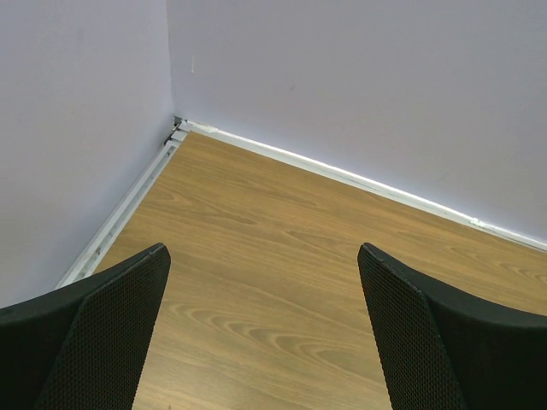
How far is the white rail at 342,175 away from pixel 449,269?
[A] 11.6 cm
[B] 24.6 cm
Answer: [B]
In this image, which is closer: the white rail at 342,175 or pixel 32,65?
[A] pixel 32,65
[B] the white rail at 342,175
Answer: [A]
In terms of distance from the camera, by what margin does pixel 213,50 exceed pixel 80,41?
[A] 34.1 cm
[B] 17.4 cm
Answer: [B]
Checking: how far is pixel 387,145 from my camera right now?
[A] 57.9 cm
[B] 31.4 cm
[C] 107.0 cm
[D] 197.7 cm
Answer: [A]
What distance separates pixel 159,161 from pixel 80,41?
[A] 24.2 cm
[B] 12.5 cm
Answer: [A]
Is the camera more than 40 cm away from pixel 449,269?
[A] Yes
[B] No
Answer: [A]
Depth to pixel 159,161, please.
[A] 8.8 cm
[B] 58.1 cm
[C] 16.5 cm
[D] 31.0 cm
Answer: [B]
